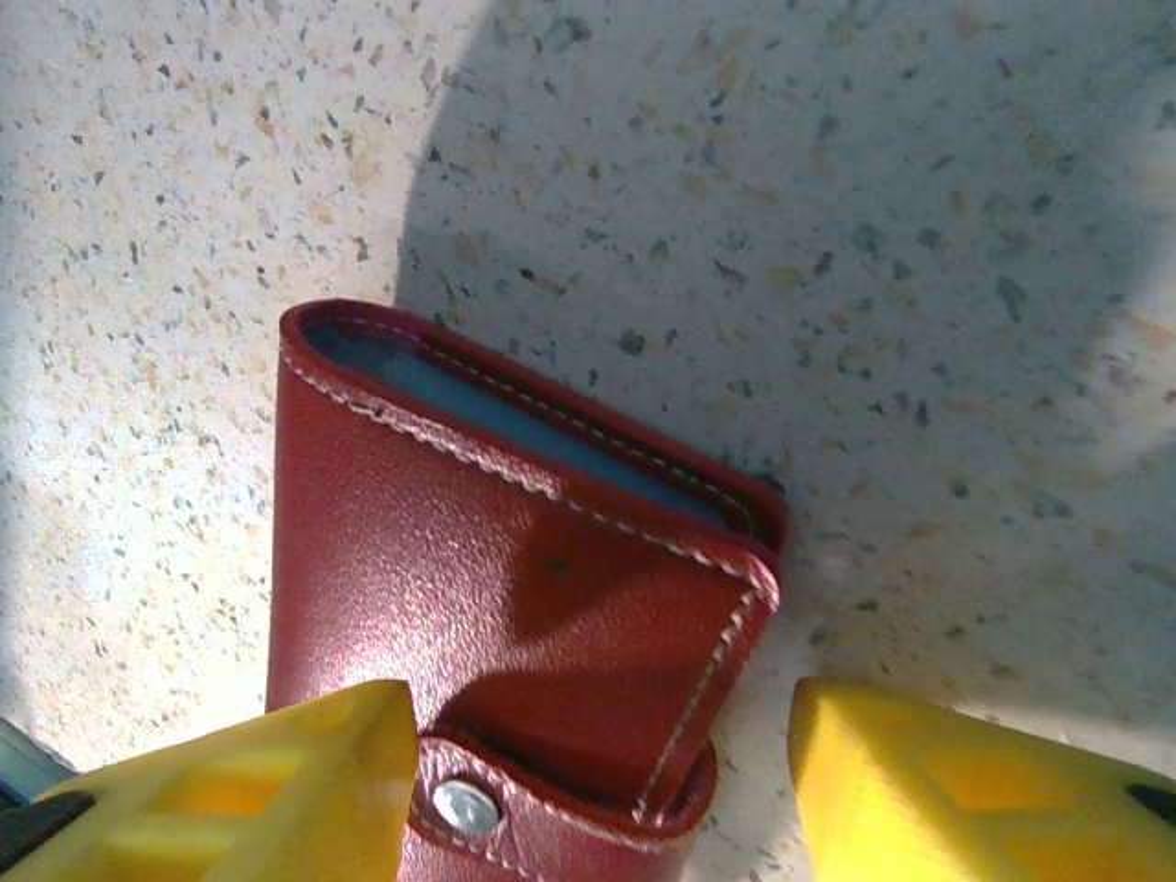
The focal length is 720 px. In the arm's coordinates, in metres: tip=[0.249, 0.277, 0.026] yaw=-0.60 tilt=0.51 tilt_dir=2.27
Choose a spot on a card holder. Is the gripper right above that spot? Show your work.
Card holder: at (497, 542)
Going straight down, the gripper lands at: (601, 715)
Error right in the image ≈ -0.012 m
Error up in the image ≈ 0.025 m
Image right, in the arm's axes = (cos(yaw), sin(yaw)) = (cos(-0.60), sin(-0.60)) = (0.825, -0.565)
Image up, in the arm's axes = (-sin(yaw), cos(yaw)) = (0.565, 0.825)
Move = error right × image right + error up × image up = -0.012 × (0.825, -0.565) + 0.025 × (0.565, 0.825) = (0.004, 0.027) m
Goal = tip + move = (0.249, 0.277) + (0.004, 0.027) = (0.253, 0.304) m
Distance to move = √(0.004² + 0.027²) = 0.027 m
Lined up (within 0.02 m)? 0.027 ≥ 0.02, so no
